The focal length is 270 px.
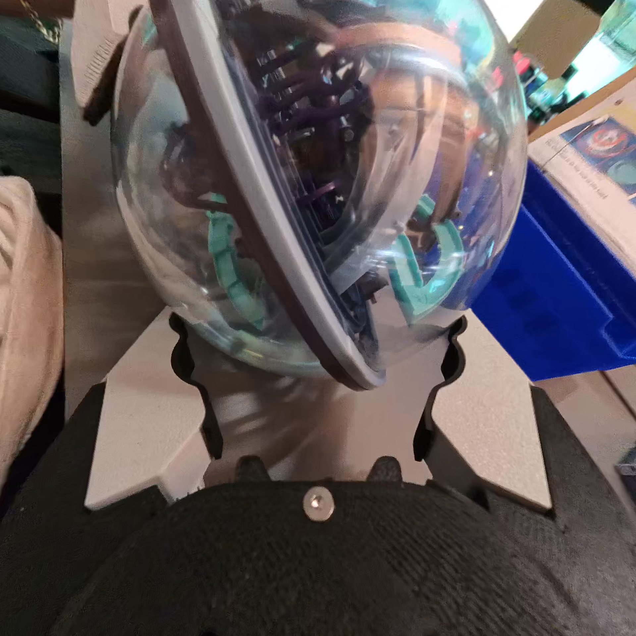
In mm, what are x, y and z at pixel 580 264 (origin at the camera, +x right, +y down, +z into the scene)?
(337, -69, 342)

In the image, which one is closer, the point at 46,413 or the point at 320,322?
the point at 320,322

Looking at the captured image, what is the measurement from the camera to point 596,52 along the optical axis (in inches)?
153.11

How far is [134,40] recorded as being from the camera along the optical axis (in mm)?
67

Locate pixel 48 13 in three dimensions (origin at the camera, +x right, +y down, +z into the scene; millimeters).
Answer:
(-175, -197, 173)

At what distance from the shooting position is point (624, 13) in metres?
3.823

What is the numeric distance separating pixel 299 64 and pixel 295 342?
2.65 inches

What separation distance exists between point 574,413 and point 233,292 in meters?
0.405

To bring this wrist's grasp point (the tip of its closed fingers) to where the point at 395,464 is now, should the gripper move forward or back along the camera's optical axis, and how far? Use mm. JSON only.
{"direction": "back", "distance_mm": 94}

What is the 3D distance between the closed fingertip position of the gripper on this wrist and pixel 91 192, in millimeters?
153

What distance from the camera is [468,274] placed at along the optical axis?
0.081 meters

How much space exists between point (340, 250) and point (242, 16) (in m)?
0.055

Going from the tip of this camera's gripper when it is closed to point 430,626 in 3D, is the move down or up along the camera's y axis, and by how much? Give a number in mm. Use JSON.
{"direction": "down", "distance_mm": 58}

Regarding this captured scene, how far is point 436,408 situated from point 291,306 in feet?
0.158

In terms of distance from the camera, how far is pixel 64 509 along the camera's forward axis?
0.170 ft

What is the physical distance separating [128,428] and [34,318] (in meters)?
0.144

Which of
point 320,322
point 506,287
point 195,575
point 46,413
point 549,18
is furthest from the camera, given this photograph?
point 549,18

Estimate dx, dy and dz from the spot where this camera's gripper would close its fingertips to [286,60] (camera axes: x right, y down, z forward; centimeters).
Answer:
(-0.7, -4.4, -9.2)

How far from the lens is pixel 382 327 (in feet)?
0.250

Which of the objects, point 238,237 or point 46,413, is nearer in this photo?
point 238,237

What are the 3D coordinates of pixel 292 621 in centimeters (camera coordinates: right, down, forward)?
(-0.4, 4.3, 3.7)

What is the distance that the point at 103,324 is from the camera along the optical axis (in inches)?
5.28

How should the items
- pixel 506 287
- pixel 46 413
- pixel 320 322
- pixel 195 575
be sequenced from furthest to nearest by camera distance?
pixel 506 287
pixel 46 413
pixel 320 322
pixel 195 575

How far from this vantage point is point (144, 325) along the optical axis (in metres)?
0.142

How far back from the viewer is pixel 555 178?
366 millimetres

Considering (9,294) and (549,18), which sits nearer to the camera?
(9,294)

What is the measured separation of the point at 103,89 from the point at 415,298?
0.113 m
